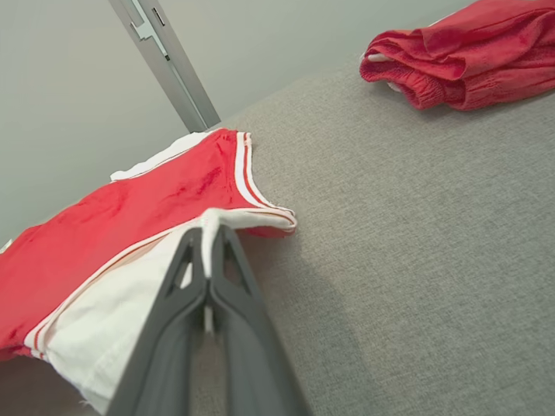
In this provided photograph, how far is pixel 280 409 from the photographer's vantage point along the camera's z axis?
5.9cm

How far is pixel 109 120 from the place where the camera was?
0.747m

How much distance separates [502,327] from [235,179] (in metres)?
0.206

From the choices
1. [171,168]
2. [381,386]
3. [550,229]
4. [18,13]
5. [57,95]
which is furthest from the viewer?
[57,95]

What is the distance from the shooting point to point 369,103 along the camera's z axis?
376 millimetres

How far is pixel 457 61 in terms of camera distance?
29.2cm

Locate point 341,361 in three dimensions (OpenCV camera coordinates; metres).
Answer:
(0.033, 0.080, 0.210)

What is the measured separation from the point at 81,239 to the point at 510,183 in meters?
0.337

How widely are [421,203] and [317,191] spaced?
7.3 centimetres

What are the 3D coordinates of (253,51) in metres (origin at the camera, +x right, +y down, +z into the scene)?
(-0.047, -0.308, 0.759)

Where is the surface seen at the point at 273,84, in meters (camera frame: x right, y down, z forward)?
(-0.009, -0.255, 0.802)

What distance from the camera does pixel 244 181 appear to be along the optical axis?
32.5 cm

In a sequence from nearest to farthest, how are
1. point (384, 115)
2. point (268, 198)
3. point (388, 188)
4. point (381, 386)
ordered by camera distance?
point (381, 386) < point (388, 188) < point (268, 198) < point (384, 115)

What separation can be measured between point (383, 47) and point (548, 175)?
6.44 inches

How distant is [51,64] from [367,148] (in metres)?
0.644

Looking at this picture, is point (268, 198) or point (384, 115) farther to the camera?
point (384, 115)

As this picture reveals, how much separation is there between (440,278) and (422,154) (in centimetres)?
10.5

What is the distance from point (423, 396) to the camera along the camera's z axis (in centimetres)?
19.1

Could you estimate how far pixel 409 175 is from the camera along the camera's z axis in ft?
0.940

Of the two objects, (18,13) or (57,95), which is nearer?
(18,13)

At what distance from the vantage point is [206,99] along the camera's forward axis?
78.5 cm

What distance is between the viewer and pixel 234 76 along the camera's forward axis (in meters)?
0.776
